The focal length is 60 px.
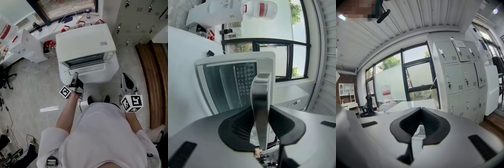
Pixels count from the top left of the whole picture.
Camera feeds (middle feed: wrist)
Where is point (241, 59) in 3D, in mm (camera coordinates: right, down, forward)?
(-30, -66, 158)

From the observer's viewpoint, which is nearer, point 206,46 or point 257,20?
point 206,46

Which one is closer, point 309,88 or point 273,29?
point 273,29

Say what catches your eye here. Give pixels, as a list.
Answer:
- door [226, 87]

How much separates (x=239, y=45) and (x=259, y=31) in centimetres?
55.2

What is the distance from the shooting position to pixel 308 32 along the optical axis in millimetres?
927

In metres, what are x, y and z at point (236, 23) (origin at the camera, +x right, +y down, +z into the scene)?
(-0.393, -1.295, 0.949)

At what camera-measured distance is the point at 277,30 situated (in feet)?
3.305

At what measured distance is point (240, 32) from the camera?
1.043 metres

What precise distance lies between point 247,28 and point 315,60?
1.912 meters

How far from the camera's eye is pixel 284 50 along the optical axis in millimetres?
1239

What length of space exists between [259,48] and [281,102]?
1.082 m

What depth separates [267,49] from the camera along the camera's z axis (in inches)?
49.21

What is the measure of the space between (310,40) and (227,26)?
2.208 m

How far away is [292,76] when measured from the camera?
1496 millimetres

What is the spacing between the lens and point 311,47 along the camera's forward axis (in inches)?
41.24

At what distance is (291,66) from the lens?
4.271ft

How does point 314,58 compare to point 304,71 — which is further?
point 304,71
